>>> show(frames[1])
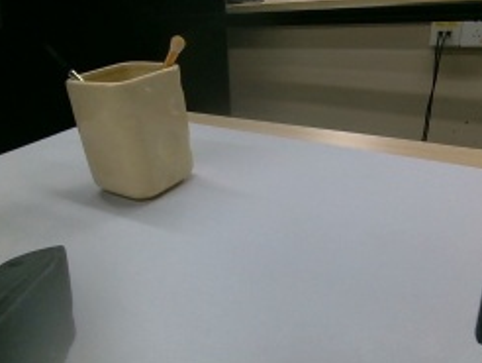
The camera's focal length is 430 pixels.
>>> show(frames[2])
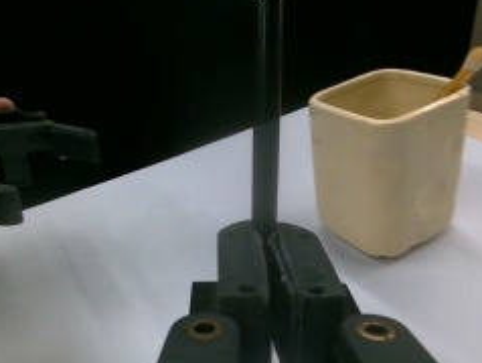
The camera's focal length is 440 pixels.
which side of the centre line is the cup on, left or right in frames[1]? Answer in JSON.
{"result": "left"}
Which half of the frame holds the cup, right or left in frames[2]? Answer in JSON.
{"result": "right"}
